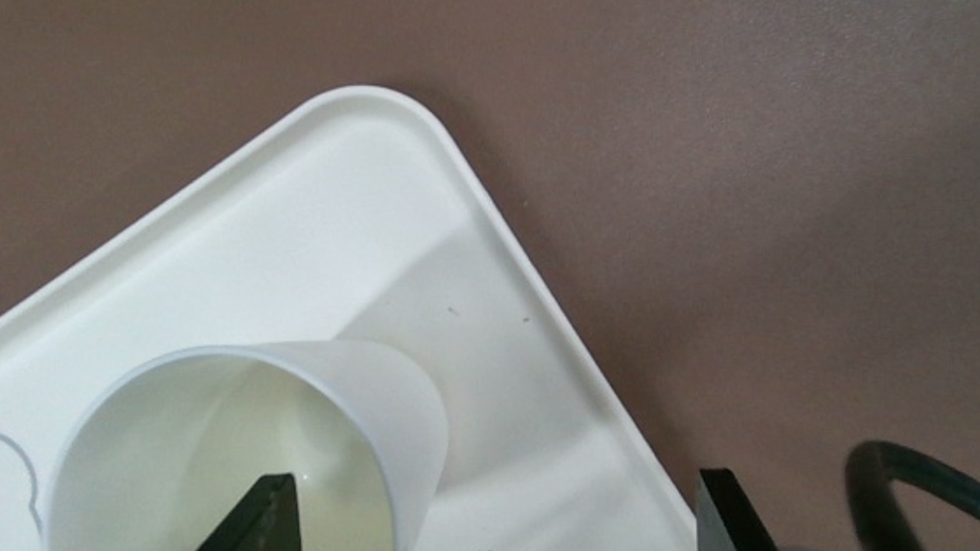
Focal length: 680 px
Question: Of two statements, 'the cup located at <142, 511> is left of the centre' and 'the cup located at <142, 511> is right of the centre', which is true, the second or the first?
Answer: the first

Question: To centre the cup located at <142, 511> by trimming the frame, which side should I trim, right or left?
Answer: right

